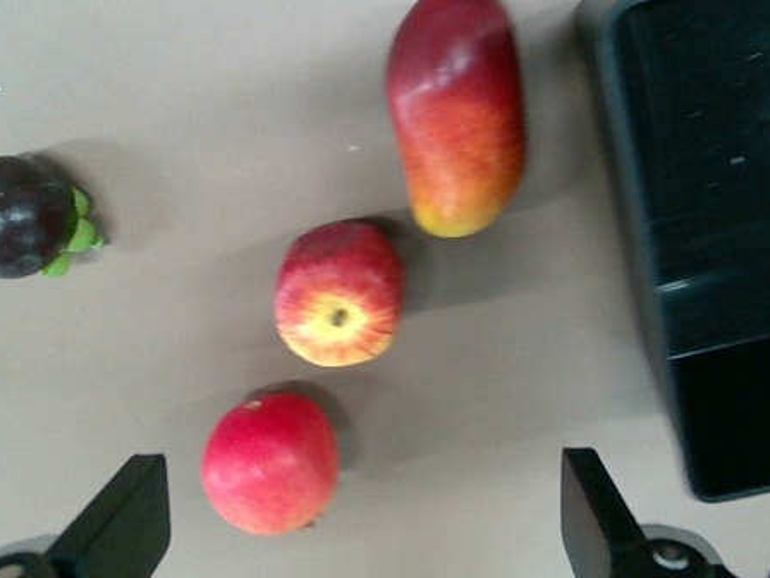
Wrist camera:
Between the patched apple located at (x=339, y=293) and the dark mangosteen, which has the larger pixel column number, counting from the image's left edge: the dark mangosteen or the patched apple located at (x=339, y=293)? The patched apple
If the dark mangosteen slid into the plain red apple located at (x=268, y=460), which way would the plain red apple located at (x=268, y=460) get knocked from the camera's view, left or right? Right
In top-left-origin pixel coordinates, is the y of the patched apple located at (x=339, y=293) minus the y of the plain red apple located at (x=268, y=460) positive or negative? Negative
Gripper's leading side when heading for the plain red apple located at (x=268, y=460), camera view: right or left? Left
